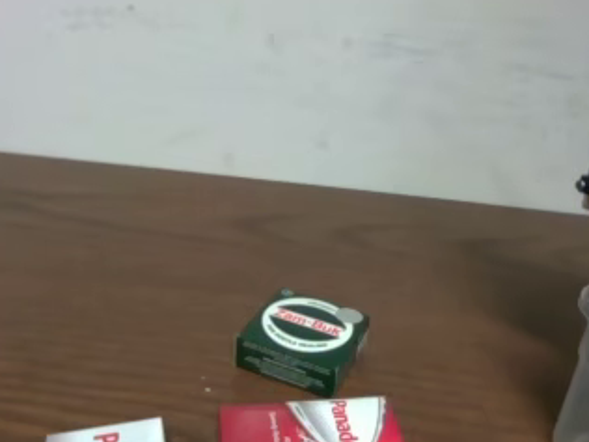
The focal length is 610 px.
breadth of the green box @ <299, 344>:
0.068 m
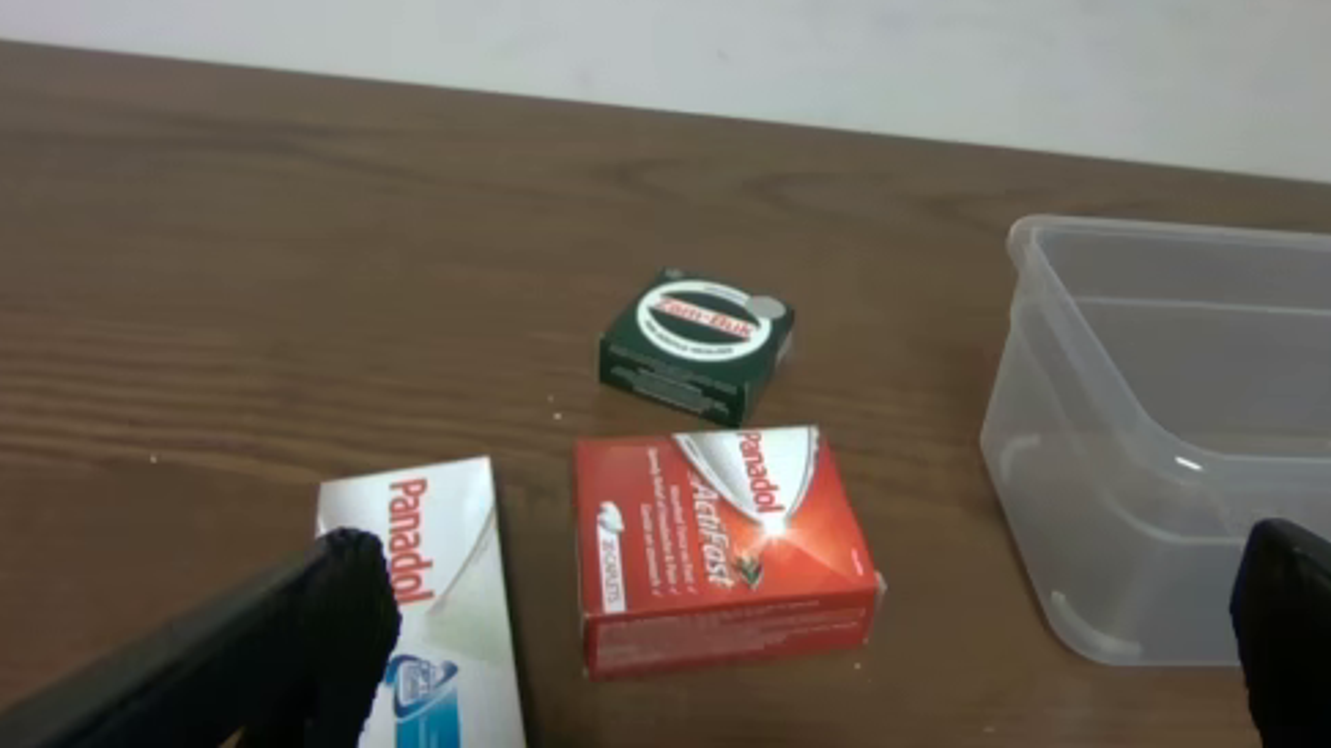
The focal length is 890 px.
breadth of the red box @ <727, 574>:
0.085 m
